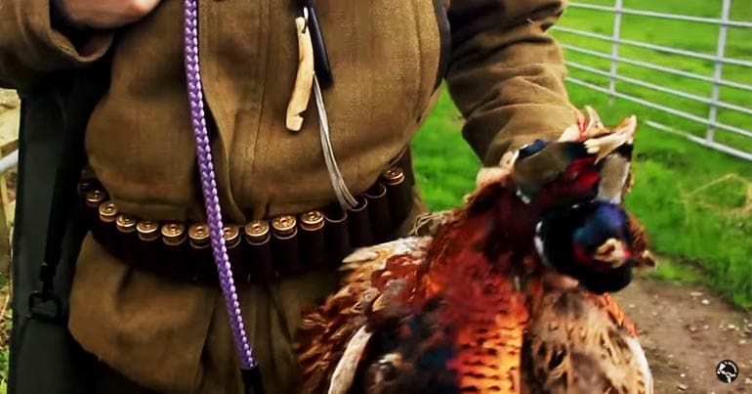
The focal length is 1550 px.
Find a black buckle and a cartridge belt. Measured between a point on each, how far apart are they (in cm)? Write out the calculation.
Black buckle: at (46, 298), depth ≈ 146.7 cm
Cartridge belt: at (252, 238), depth ≈ 136.1 cm
Offset across the image ≈ 21.2 cm
Depth offset = 146.7 - 136.1 = 10.6 cm
Straight-line distance = √(offset across the image² + depth offset²) = √(21.2² + 10.6²) = 23.7 cm
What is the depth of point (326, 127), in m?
1.35
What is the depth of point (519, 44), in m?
1.50
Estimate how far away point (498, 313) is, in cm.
120.8
